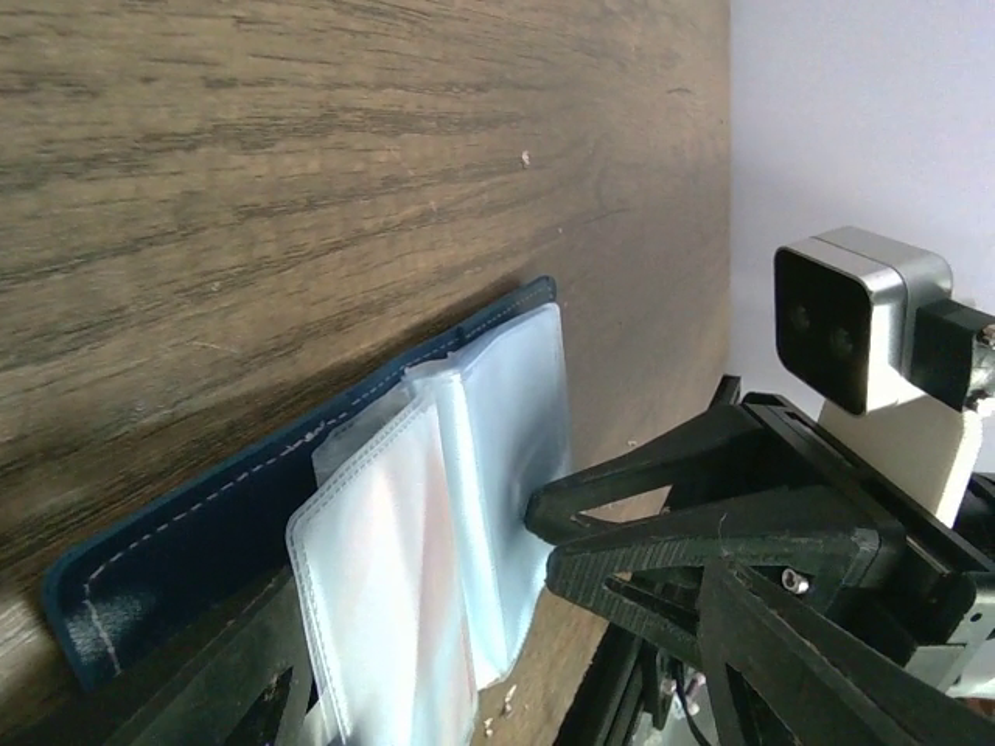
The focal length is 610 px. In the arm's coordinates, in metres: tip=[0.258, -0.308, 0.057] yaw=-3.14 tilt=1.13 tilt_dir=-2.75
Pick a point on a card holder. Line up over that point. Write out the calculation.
Card holder: at (420, 566)
Going straight down, the gripper lands at: (362, 568)
Error right in the picture ≈ 0.022 m
Error up in the picture ≈ -0.008 m
Picture right, in the arm's axes = (cos(yaw), sin(yaw)) = (cos(-3.14), sin(-3.14)) = (-1.000, -0.002)
Picture up, in the arm's axes = (-sin(yaw), cos(yaw)) = (0.002, -1.000)
Move = error right × picture right + error up × picture up = 0.022 × (-1.000, -0.002) + (-0.008) × (0.002, -1.000) = (-0.022, 0.008) m
Goal = tip + move = (0.258, -0.308) + (-0.022, 0.008) = (0.236, -0.300) m
Distance to move = √((-0.022)² + 0.008²) = 0.023 m
Already lined up (within 0.02 m)? 0.023 ≥ 0.02, so no
